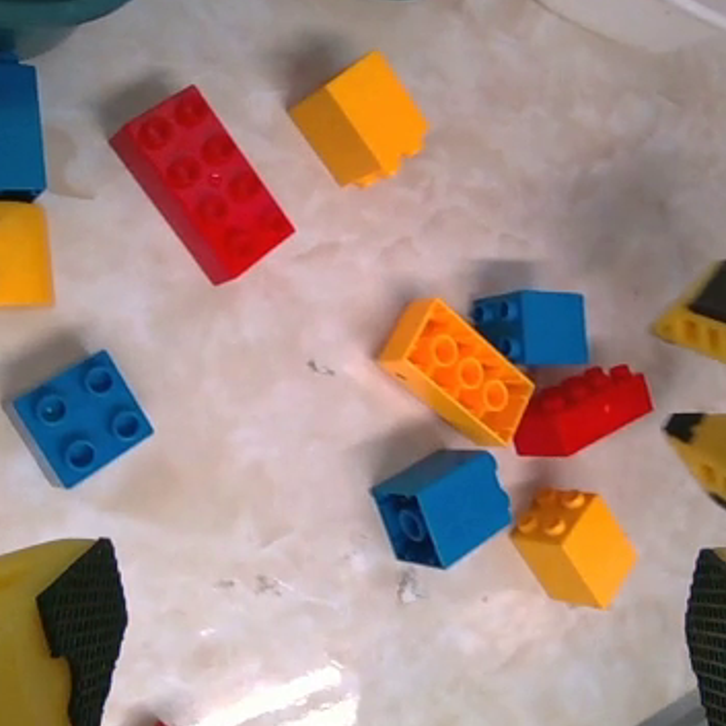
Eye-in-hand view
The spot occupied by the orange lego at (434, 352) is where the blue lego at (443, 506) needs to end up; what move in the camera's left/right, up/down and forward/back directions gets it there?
left: 0.2 centimeters / up: 5.5 centimeters / forward: 3.2 centimeters
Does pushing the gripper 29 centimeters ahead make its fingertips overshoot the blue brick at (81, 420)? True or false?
true
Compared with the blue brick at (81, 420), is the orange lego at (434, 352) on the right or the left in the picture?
right
